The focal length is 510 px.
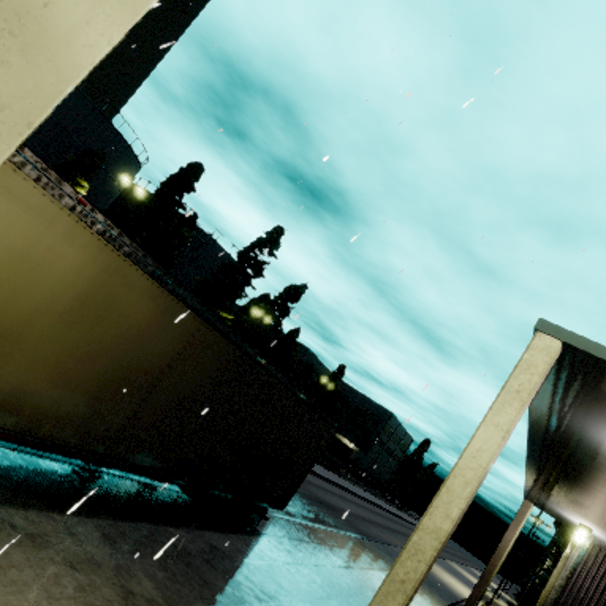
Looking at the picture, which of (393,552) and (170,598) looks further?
(393,552)

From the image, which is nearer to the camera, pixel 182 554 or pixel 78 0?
pixel 78 0

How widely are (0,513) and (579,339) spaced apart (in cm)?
700

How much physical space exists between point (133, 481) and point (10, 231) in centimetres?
722

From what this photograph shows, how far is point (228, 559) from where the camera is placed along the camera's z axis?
404 inches

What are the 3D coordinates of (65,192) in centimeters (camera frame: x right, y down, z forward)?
(-253, -118, 563)

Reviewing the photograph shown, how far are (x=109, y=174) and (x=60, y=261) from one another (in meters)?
43.7

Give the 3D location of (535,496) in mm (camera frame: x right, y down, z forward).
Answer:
(6194, 5144, 12962)

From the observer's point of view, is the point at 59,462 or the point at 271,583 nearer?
the point at 59,462

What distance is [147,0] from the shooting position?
72cm

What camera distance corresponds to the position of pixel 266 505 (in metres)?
12.9

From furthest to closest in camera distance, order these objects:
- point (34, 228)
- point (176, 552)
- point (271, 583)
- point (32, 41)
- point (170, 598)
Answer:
1. point (271, 583)
2. point (176, 552)
3. point (170, 598)
4. point (34, 228)
5. point (32, 41)

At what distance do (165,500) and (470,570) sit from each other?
73.3 meters

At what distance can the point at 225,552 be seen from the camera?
1050 cm

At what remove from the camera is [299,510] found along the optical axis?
77.0 feet

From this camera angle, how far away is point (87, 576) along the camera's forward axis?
6.41 metres

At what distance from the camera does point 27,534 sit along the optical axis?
645cm

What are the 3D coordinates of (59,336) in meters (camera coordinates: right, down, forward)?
(-2.92, 0.42, 6.29)

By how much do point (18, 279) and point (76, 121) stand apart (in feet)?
135

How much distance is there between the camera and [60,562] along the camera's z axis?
633 cm

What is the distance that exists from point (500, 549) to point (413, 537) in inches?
480

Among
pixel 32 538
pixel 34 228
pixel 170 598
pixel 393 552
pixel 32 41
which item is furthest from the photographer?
pixel 393 552

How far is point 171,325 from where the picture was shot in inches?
301
